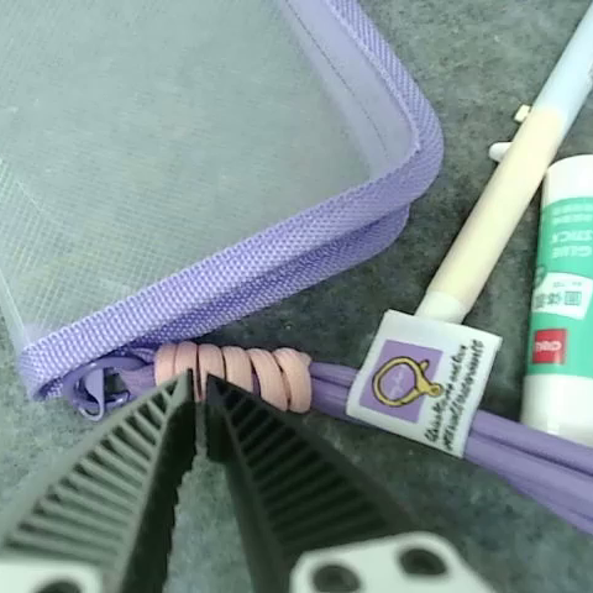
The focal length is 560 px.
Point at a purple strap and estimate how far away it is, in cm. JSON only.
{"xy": [550, 463], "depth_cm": 12.5}
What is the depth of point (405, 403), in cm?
13.6
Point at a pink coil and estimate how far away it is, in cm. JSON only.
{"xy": [235, 372], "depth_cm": 14.6}
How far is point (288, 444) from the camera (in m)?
0.105
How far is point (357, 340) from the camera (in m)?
0.157
